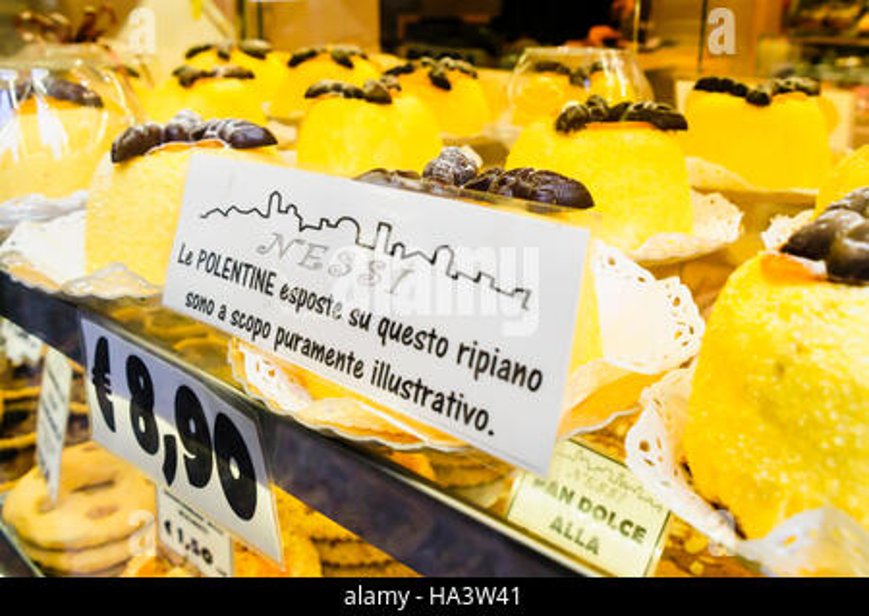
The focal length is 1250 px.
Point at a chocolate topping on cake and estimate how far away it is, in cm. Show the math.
Pixel: (487, 182)
Edges: (360, 176), (589, 194)
Apparent span = √((589 − 360)² + (194 − 176)²) = 230 px
Actual span ≈ 7.7 cm
Distance from the camera = focal length × actual span ÷ apparent span = 1250 × 7.7 ÷ 230 = 41.8 cm
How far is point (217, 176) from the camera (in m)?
0.432
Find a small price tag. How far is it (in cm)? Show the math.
Pixel: (180, 437)
Edges: (82, 338), (280, 547)
Apparent span = √((280 − 82)² + (547 − 338)²) = 288 px
Actual span ≈ 10.3 cm
Distance from the camera = focal length × actual span ÷ apparent span = 1250 × 10.3 ÷ 288 = 44.7 cm
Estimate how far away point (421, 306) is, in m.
0.359
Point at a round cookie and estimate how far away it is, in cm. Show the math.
Pixel: (85, 555)
Edges: (33, 560), (153, 532)
Apparent span = √((153 − 33)² + (560 − 532)²) = 123 px
Actual span ≈ 5.9 cm
Distance from the camera = focal length × actual span ÷ apparent span = 1250 × 5.9 ÷ 123 = 60.0 cm
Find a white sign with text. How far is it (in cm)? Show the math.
Pixel: (391, 294)
Edges: (182, 217), (568, 364)
Apparent span = √((568 − 182)² + (364 − 217)²) = 413 px
Actual span ≈ 12.1 cm
Distance from the camera = focal length × actual span ÷ apparent span = 1250 × 12.1 ÷ 413 = 36.6 cm
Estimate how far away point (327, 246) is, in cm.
38.6
